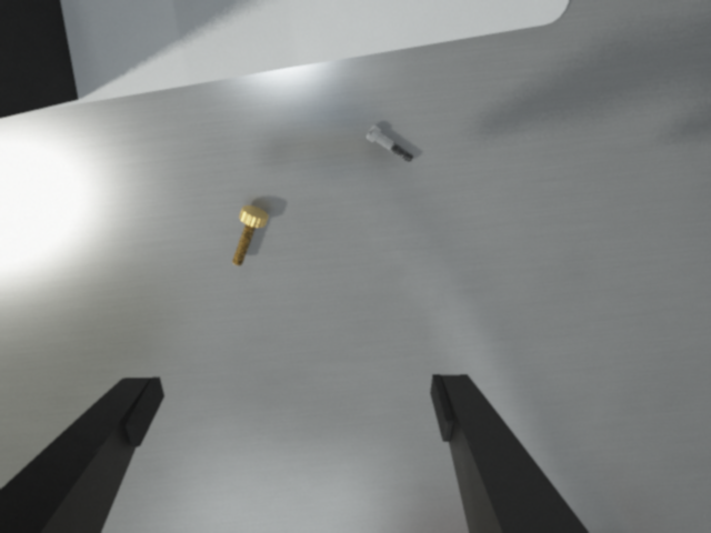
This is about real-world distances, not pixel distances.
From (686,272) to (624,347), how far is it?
0.164ft

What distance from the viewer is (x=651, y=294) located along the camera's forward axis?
225 mm

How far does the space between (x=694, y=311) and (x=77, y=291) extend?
0.319 m

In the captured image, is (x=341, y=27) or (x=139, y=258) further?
(x=139, y=258)

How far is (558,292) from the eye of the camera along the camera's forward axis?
0.223 m

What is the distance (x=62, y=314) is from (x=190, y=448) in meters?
0.111

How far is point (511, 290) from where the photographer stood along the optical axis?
0.726ft

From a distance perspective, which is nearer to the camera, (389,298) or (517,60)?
(517,60)

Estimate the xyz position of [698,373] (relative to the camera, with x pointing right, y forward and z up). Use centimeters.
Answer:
(19.9, 25.1, -6.2)

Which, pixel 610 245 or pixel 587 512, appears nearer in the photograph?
pixel 610 245

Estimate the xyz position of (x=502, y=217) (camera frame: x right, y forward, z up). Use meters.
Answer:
(0.069, 0.202, 0.023)

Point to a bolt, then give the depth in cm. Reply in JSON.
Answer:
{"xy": [388, 143], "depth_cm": 18.0}

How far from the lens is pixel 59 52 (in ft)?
0.514

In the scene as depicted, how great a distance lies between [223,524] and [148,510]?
2.06 inches

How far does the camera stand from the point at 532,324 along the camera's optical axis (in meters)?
0.232

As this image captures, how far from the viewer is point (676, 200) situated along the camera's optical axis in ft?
0.658

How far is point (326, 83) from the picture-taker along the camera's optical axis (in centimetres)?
17.3

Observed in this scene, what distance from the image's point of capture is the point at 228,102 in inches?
6.91
